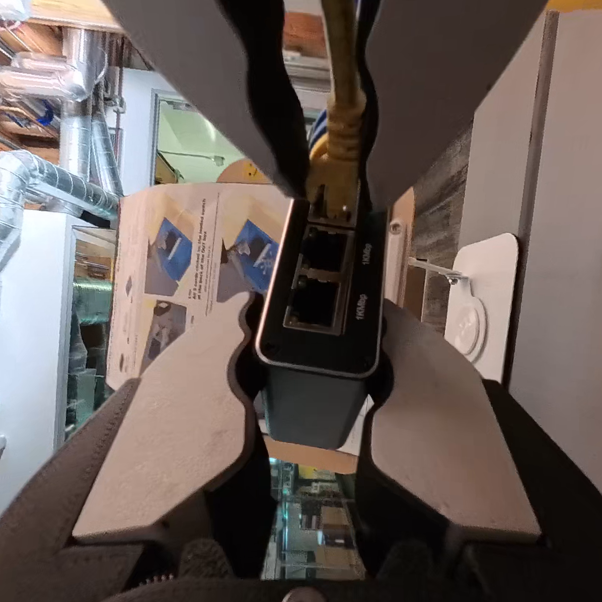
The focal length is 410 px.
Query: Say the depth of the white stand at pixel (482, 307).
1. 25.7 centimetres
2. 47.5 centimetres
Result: 2.
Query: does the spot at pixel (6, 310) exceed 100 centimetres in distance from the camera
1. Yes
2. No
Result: 1.
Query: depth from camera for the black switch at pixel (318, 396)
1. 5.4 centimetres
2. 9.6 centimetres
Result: 2.
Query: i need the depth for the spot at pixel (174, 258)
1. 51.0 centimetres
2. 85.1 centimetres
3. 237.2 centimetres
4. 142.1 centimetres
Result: 1.
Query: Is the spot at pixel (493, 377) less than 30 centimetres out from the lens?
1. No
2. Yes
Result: 1.
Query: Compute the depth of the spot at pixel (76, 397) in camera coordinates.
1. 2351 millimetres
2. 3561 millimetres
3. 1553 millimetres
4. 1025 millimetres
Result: 2.
